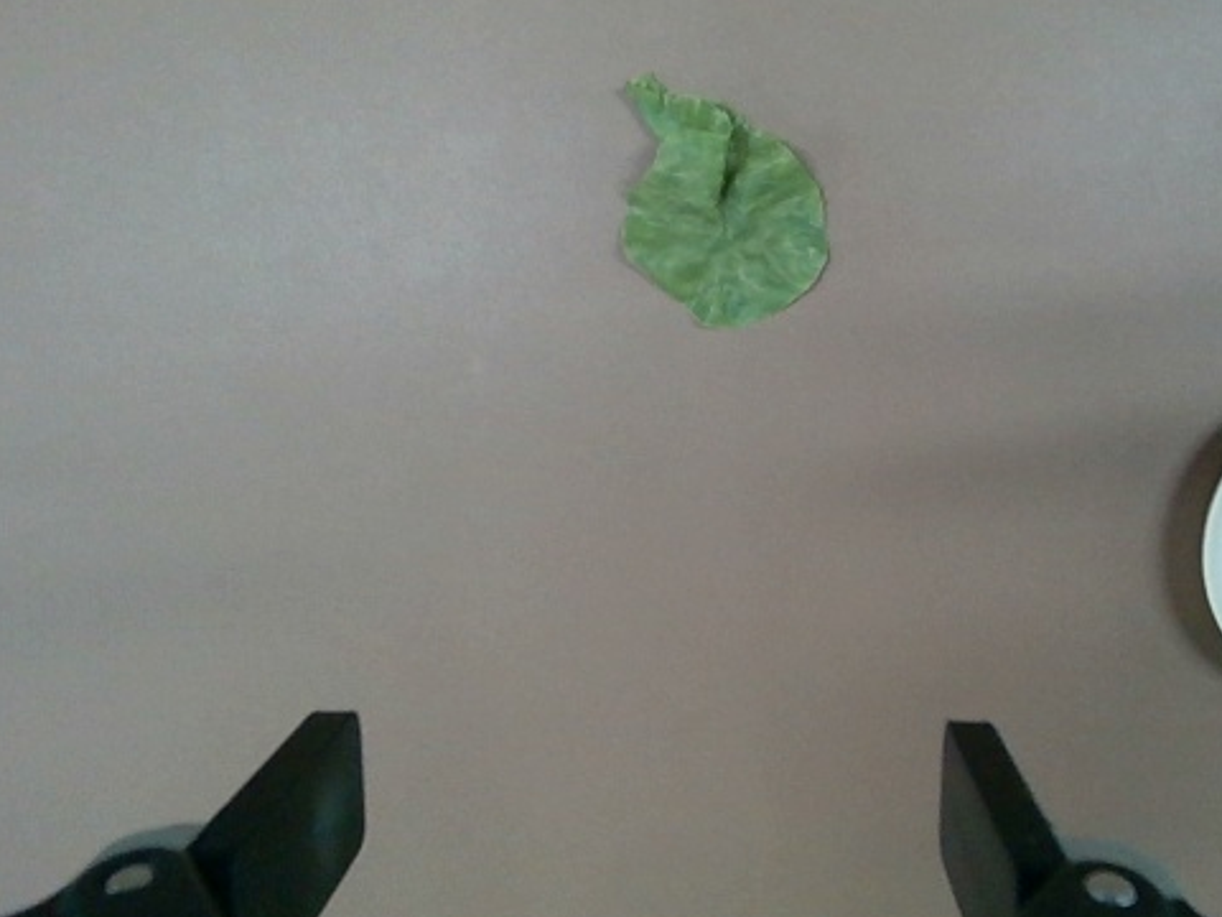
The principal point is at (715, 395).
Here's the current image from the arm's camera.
Operator: xyz of the green wrinkly lettuce relative to the camera, in centimeters, axes x right, y down, z forward.
Robot: (0.5, -10.2, 54.9)
